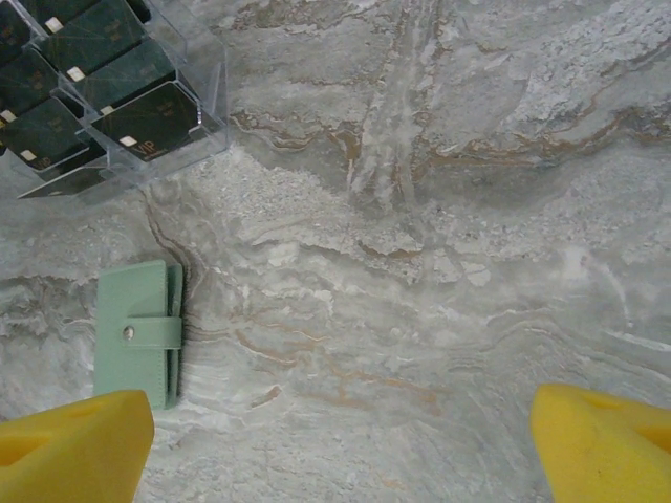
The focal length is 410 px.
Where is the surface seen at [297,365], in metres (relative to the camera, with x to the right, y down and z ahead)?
(-0.025, 0.070, 0.253)

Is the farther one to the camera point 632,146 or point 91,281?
point 91,281

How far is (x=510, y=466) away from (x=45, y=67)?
40.4cm

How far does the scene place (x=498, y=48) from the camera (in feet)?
0.79

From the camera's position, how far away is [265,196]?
0.29 meters

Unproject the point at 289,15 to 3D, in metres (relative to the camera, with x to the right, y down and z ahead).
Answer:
(-0.038, -0.189, 0.324)

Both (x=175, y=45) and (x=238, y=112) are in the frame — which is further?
(x=175, y=45)

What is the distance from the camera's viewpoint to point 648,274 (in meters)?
0.18

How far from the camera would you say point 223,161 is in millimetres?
319

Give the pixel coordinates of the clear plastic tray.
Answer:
[199, 141]

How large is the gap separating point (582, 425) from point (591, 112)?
0.632 feet

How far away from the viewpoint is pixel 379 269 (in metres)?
0.24

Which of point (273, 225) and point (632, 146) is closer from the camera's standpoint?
point (632, 146)

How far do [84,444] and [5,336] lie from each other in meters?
0.43

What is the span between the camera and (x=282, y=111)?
0.996 feet

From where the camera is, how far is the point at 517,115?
0.747ft

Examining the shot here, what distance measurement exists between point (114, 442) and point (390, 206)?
196 mm

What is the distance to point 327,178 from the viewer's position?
273 millimetres
